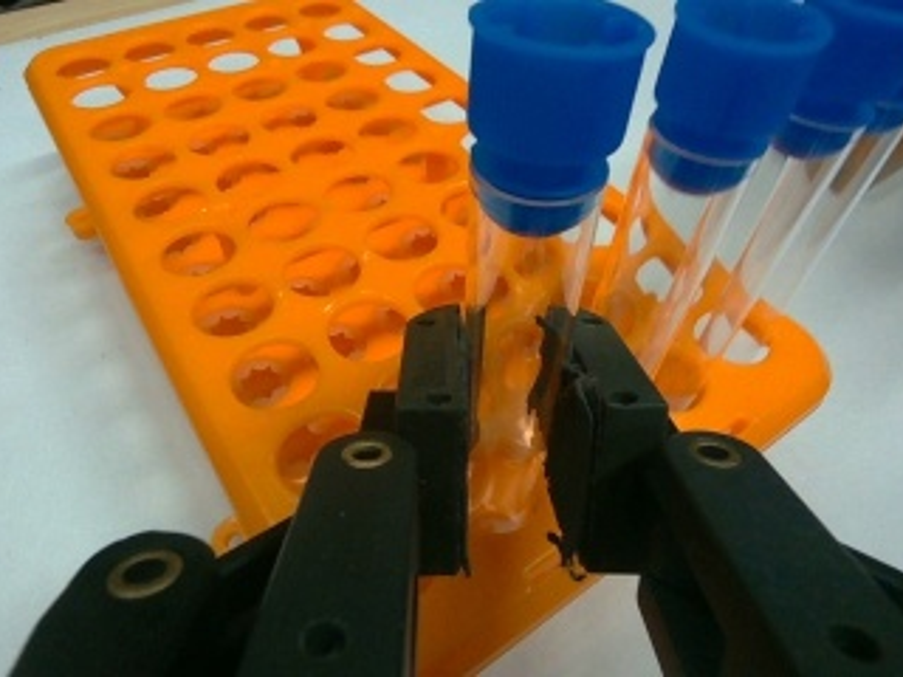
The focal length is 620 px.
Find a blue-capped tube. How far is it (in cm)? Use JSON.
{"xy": [780, 249], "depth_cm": 10.1}
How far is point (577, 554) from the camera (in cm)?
8.5
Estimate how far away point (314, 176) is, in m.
0.173
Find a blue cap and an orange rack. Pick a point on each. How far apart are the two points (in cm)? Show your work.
Blue cap: pixel (746, 43), depth ~ 5.3 cm
Orange rack: pixel (258, 122), depth ~ 18.9 cm
Offset in the image plane ~ 9.4 cm
Depth offset = 18.9 - 5.3 = 13.6 cm
Distance = sqrt(offset in the image plane**2 + depth offset**2) = sqrt(9.4**2 + 13.6**2) = 16.5 cm
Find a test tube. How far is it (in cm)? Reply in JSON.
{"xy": [543, 88], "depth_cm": 5.2}
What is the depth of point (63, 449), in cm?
17.0
